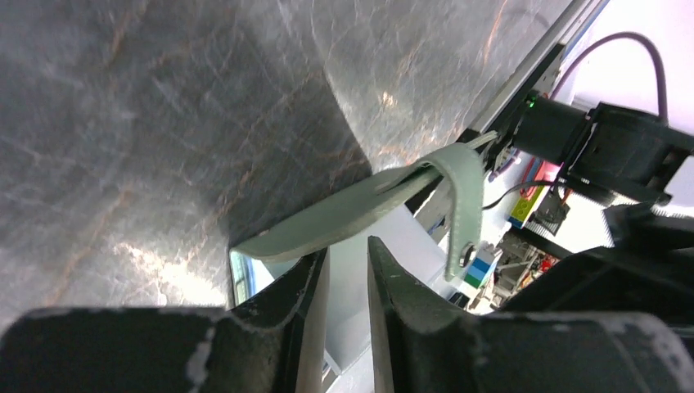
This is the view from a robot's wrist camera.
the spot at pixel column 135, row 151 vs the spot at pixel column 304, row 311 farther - The spot at pixel column 135, row 151.
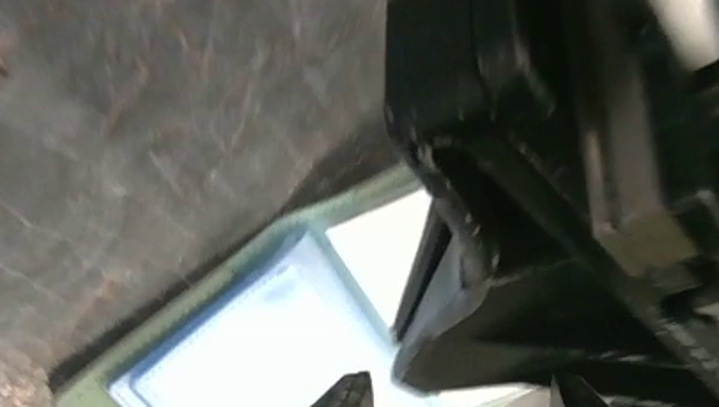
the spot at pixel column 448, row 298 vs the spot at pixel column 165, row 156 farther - The spot at pixel column 165, row 156.
